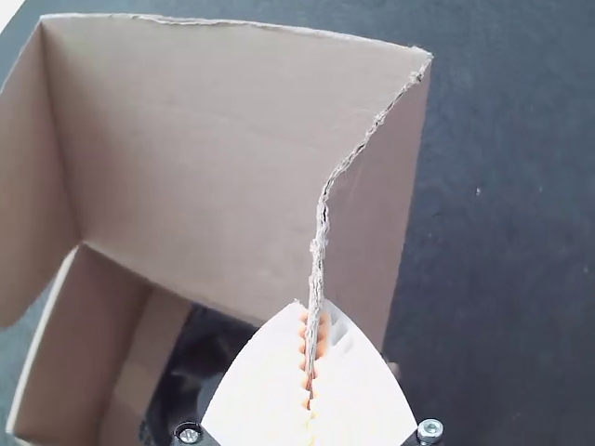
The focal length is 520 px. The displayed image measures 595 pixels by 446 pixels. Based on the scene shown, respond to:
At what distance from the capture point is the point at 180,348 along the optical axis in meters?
0.28

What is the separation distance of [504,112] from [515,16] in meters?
0.11

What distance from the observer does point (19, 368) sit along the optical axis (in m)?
0.33

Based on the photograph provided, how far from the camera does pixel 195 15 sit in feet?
1.39

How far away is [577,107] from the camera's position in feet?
1.04

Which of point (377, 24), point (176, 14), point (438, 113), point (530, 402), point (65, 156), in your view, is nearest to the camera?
point (65, 156)

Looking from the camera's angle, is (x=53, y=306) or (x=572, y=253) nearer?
(x=53, y=306)

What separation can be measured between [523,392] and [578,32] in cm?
29.7

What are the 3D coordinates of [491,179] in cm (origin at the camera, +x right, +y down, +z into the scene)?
(12.1, -3.5, 31.2)

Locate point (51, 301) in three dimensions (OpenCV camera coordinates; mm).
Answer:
(-134, 36, 238)

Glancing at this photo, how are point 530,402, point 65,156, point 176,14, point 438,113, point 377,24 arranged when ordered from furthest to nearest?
point 176,14 → point 377,24 → point 438,113 → point 530,402 → point 65,156

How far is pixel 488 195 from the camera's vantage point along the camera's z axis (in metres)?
0.31

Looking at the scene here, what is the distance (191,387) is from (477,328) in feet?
0.55

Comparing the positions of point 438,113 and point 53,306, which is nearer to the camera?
point 53,306

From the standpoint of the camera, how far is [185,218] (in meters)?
0.22

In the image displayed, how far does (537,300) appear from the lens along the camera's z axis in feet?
0.91

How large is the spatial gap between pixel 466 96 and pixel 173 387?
274 millimetres

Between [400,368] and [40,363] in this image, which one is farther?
[400,368]

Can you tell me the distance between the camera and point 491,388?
0.871 feet

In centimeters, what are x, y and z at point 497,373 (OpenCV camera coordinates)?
(11.2, 8.1, 26.8)

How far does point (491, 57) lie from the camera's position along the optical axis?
1.141ft

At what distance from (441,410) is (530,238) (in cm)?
11.9

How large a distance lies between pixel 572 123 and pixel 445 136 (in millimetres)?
101
